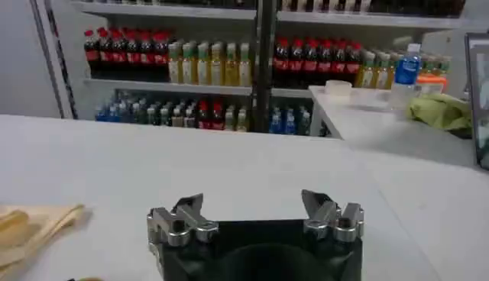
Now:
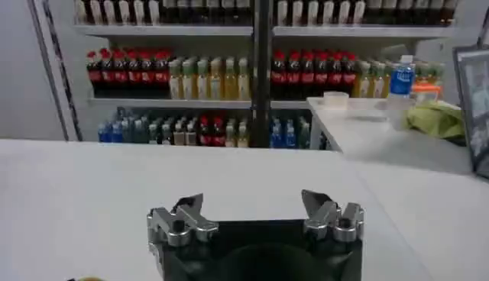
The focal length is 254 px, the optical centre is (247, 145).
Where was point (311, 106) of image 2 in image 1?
[313, 95]
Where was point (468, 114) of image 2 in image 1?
[476, 104]
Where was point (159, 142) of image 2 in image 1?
[157, 126]
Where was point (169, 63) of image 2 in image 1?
[169, 46]
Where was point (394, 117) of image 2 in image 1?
[398, 108]
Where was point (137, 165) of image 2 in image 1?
[132, 145]
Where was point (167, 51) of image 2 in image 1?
[167, 33]
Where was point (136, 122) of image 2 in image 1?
[134, 105]
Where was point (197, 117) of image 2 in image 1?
[196, 102]
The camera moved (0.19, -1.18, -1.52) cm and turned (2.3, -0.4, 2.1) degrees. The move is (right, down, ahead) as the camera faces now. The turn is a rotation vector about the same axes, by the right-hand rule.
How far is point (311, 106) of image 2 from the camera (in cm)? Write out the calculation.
Match in image 1: (313, 95)
Lens distortion: small
Corrected for the turn = (313, 95) rotated by (-2.3, 0.4, -2.1) degrees = (313, 103)
Shift in y = 103 - 106 = -3 px, too small to triangulate
Depth by eye ≈ 102.0 cm
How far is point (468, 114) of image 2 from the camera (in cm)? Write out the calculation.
Match in image 1: (476, 104)
Lens distortion: small
Corrected for the turn = (476, 104) rotated by (-2.3, 0.4, -2.1) degrees = (476, 106)
Shift in x = 476 - 468 = 8 px, too small to triangulate
Depth by eye ≈ 51.0 cm
